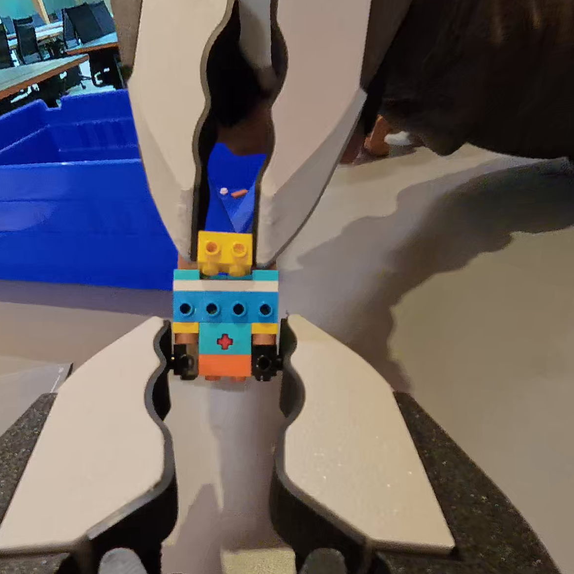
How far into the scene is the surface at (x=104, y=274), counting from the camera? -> 12.0 inches
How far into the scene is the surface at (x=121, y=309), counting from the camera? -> 11.4 inches
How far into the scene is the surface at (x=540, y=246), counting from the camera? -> 12.7 inches
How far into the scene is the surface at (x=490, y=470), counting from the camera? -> 7.0 inches
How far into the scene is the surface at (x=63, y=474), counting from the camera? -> 2.5 inches
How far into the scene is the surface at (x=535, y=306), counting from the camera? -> 10.6 inches
